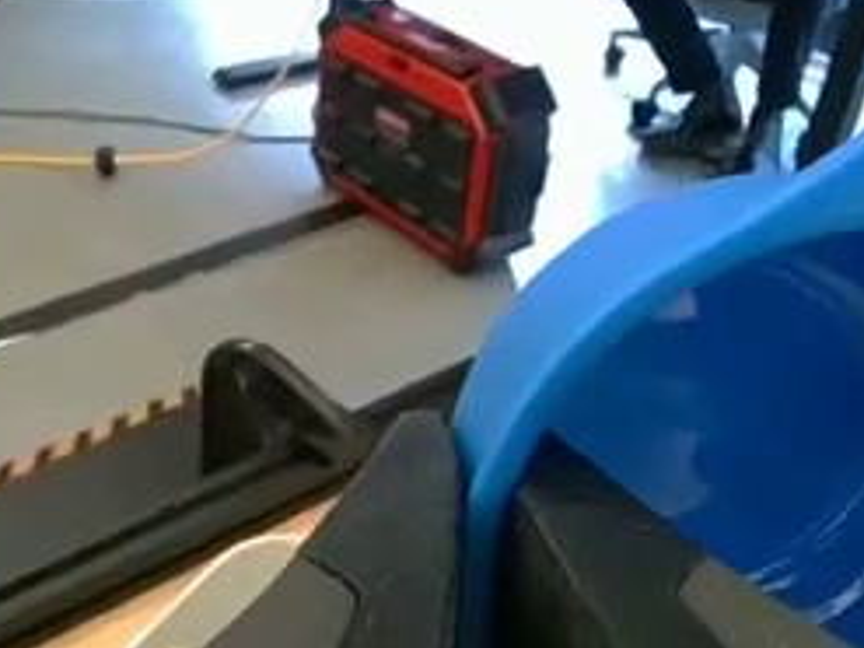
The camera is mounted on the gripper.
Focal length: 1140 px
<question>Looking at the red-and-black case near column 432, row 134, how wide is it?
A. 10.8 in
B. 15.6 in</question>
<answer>B.</answer>
